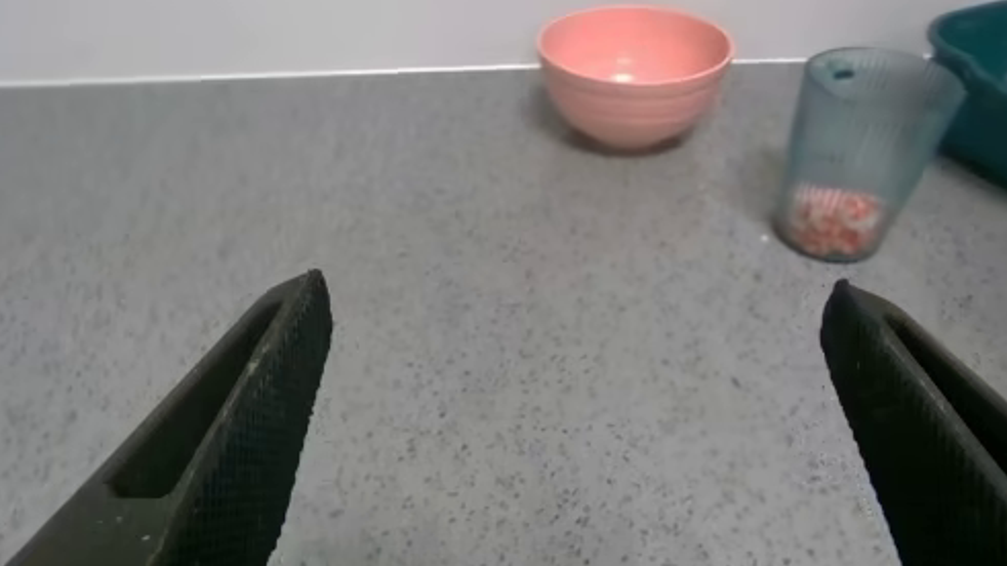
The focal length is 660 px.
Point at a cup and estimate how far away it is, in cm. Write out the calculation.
Position in the image: (858, 152)
Edges: (846, 261), (891, 51)
Size in the image = sqrt((891 - 846)**2 + (261 - 51)**2) = 215 px
Real size ~ 12.7 cm
Depth = focal length * real size / size in the image = 660 * 12.7 / 215 = 39.0 cm
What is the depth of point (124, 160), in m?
0.537
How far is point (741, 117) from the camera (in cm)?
56.2
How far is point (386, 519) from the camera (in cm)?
30.3
